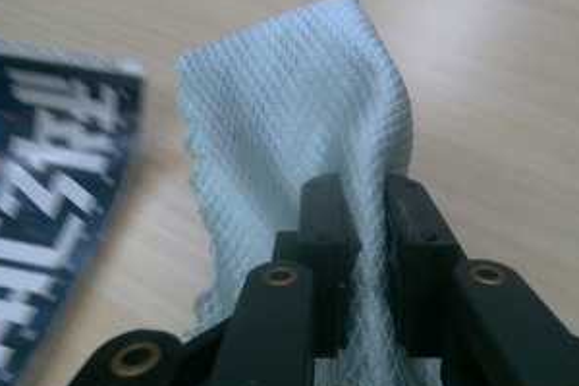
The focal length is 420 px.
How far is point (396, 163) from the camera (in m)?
0.095
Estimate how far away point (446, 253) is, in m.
0.070
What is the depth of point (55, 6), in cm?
27.5
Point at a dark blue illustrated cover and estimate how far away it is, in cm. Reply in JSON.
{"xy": [26, 109], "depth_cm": 20.1}
